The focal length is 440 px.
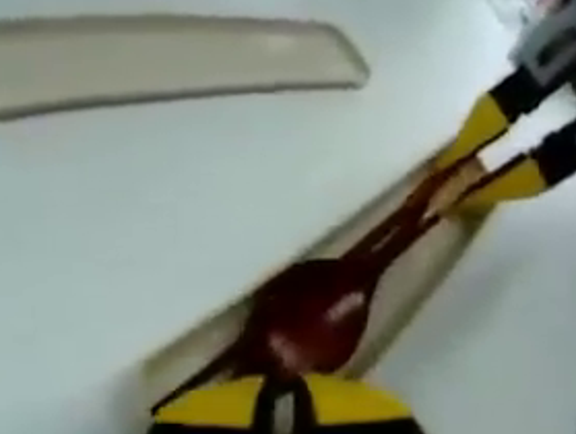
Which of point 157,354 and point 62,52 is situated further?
point 62,52

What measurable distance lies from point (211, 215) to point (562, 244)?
30.4 centimetres

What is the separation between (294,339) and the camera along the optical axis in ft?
0.451

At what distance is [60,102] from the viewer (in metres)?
0.156

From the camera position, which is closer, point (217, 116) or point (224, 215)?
point (224, 215)

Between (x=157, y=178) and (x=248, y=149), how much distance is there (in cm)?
4.8

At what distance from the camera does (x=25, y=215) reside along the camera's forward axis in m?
0.129

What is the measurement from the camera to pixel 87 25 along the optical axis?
7.18 inches

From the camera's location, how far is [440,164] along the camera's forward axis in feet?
0.856

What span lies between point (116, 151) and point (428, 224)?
0.161 m

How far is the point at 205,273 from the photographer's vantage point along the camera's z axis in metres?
0.155

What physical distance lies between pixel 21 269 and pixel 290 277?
0.096 m

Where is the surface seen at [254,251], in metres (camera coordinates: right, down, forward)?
(-0.013, 0.013, 0.170)

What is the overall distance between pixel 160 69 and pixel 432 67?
0.249 metres

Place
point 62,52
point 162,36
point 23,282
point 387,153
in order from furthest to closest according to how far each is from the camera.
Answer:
point 387,153, point 162,36, point 62,52, point 23,282

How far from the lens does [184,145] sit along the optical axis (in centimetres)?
17.7

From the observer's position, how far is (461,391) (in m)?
0.183

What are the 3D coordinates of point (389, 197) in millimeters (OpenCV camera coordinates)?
(54, -10, 227)

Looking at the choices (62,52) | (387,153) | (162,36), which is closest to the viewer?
(62,52)

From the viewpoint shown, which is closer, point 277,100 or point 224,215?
point 224,215

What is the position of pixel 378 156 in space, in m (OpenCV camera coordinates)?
(0.052, -0.034, 0.240)

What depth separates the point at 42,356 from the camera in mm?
112

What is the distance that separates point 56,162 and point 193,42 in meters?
0.105
